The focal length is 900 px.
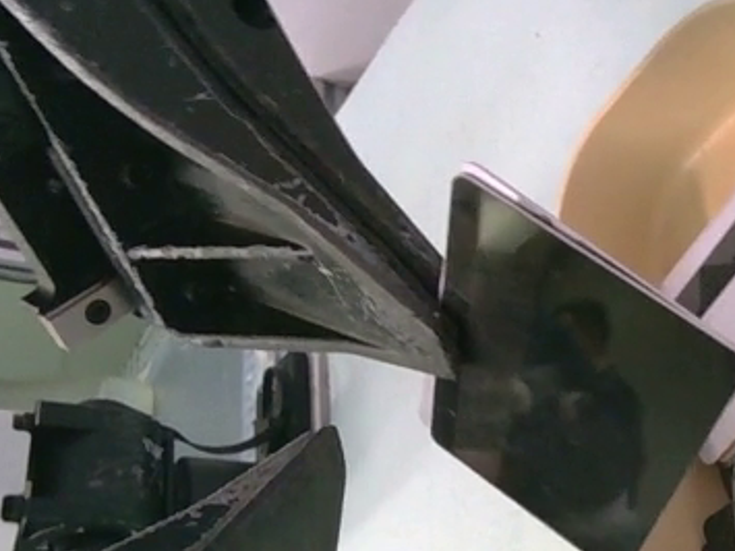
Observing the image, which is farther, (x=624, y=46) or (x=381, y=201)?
(x=624, y=46)

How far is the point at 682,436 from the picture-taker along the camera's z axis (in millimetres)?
134

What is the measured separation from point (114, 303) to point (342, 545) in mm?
301

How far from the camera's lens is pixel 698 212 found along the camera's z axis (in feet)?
0.89

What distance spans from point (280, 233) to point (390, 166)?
33.8 cm

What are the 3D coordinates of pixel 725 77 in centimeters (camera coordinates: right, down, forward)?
(10.5, -5.9, 25.3)

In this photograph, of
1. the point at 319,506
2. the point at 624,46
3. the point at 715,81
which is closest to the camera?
the point at 319,506

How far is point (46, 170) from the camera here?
21.2 centimetres

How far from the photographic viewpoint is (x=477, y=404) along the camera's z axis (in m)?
0.17

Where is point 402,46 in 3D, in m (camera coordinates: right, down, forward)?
(0.023, -0.132, 0.536)

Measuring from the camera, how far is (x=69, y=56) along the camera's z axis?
6.91 inches

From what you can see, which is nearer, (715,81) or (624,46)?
(715,81)

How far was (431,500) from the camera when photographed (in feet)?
1.32

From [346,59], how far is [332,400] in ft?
0.81

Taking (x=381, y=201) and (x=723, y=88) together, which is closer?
(x=381, y=201)

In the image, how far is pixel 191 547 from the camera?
0.10m

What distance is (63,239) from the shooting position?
0.22m

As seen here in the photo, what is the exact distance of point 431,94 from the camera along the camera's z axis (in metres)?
0.48

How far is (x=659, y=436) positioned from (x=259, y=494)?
0.07m

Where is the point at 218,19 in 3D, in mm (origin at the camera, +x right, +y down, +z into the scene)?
(-28, -49, 186)

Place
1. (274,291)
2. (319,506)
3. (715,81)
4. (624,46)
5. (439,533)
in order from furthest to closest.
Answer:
(439,533), (624,46), (715,81), (274,291), (319,506)

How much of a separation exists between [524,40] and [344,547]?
27.7 cm

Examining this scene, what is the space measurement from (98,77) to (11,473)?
34.3cm
